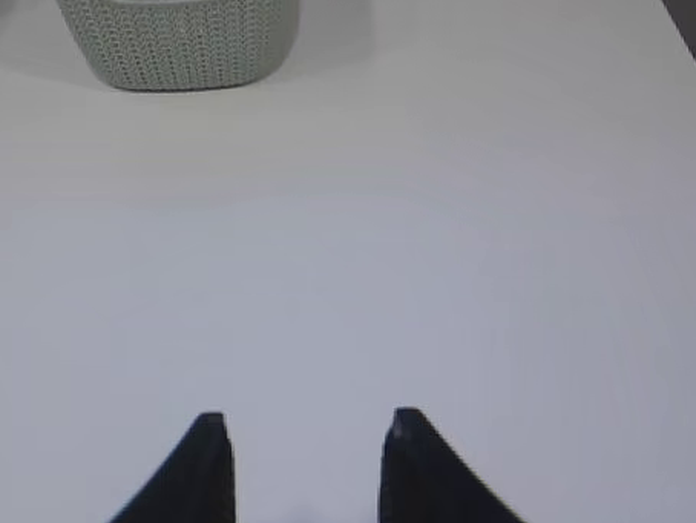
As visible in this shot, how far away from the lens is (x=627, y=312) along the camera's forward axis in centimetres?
40.7

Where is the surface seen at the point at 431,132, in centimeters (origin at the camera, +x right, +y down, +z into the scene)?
(5.4, -8.3, 49.0)

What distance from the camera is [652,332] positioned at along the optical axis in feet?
1.312

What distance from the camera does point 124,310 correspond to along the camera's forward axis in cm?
39.6

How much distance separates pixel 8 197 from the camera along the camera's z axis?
44.3 cm

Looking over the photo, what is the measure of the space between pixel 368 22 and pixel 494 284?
247 mm

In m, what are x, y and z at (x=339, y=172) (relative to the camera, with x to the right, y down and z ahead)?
(-0.005, -0.055, 0.465)

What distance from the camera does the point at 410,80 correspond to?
0.521 m

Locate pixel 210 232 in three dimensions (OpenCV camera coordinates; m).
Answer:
(-0.080, -0.017, 0.432)

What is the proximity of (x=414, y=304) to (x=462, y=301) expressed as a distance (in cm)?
2.6

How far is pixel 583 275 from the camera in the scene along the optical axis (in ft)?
1.382

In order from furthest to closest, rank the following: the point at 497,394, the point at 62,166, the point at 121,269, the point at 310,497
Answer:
the point at 62,166
the point at 121,269
the point at 497,394
the point at 310,497

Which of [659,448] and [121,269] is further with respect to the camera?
[121,269]

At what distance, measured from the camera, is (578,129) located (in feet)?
1.622

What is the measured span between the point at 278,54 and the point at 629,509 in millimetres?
350

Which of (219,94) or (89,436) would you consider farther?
(219,94)

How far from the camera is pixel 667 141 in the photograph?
0.489 meters

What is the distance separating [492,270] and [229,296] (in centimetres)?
14.6

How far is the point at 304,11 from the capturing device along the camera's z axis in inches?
22.35

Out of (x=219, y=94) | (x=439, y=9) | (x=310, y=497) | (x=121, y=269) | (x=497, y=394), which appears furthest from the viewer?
(x=439, y=9)

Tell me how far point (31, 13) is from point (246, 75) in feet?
0.607

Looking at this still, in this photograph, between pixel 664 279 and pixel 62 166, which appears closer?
pixel 664 279

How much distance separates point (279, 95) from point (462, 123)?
0.403 ft
